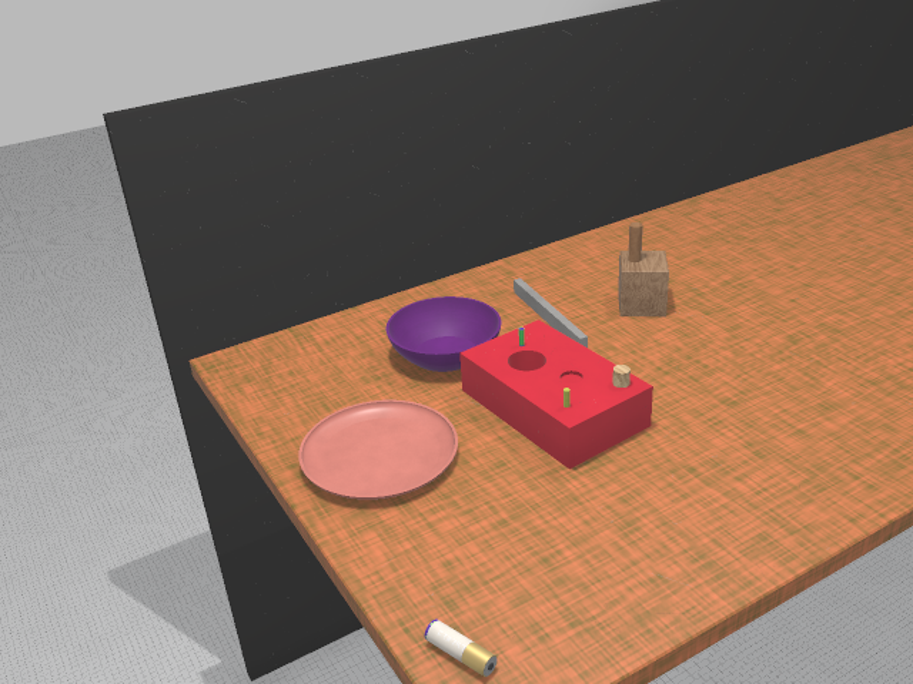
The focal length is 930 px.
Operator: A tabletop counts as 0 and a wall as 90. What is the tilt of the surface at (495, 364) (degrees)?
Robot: About 0°
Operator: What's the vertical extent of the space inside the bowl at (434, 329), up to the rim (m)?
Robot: About 0.047 m
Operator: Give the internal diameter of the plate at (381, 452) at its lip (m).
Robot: About 0.183 m
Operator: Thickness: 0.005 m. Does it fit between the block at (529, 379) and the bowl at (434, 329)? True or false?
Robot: True
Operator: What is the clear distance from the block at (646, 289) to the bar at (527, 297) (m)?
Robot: About 0.089 m
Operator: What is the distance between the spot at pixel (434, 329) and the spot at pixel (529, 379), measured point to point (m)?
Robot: About 0.255 m
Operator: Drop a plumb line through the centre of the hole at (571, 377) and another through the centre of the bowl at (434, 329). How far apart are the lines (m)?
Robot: About 0.229 m
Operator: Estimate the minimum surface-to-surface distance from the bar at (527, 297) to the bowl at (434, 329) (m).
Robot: About 0.089 m
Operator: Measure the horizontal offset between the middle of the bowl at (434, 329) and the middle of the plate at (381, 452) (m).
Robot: About 0.239 m
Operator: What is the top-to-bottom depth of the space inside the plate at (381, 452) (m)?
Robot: About 0.012 m
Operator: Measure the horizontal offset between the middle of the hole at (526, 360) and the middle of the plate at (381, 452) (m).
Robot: About 0.212 m
